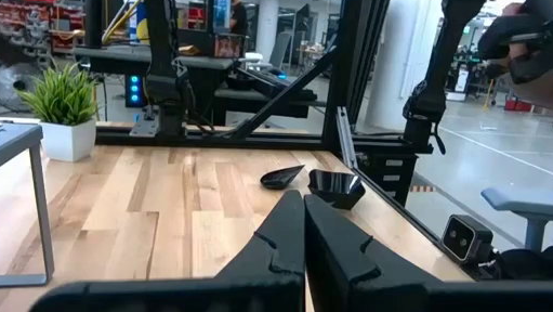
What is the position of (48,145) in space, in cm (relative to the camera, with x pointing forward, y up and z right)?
(60.1, 1.8, -39.7)

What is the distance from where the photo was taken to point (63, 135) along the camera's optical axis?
591 mm

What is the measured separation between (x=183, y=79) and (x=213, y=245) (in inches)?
15.81

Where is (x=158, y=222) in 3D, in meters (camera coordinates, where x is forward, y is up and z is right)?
(0.464, -0.088, -0.156)

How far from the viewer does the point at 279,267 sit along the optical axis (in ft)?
0.206

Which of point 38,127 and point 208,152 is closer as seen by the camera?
point 38,127

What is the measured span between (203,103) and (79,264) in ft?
2.593

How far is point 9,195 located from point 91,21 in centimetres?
78.9

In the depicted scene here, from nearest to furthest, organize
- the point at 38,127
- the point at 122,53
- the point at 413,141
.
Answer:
the point at 38,127 < the point at 413,141 < the point at 122,53

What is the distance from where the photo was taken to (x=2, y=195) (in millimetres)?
479

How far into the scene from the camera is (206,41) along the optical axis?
1177 mm

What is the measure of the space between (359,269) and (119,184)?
558 millimetres

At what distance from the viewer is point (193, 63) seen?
1.059m

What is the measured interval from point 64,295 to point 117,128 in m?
0.796

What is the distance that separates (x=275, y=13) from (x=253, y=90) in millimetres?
2940

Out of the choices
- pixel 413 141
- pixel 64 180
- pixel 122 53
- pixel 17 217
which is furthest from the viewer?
pixel 122 53

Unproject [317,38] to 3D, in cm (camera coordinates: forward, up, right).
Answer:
(387.1, 130.9, 45.7)

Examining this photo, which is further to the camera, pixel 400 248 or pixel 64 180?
pixel 64 180

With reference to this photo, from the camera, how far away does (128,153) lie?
0.681 meters

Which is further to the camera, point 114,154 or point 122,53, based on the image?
point 122,53

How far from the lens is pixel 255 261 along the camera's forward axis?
0.065m

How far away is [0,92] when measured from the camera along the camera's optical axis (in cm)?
331.2

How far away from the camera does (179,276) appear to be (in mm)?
369
